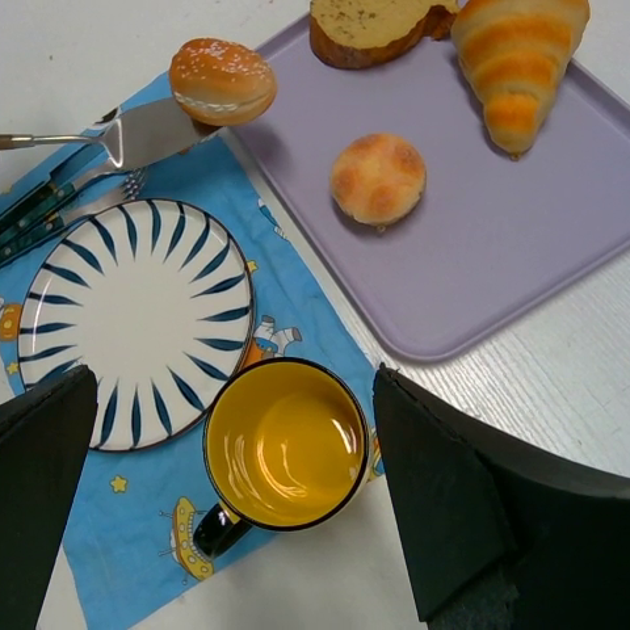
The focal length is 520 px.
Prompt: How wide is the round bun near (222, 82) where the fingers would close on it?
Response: Roughly 2.9 inches.

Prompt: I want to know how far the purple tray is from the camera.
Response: Roughly 13.6 inches.

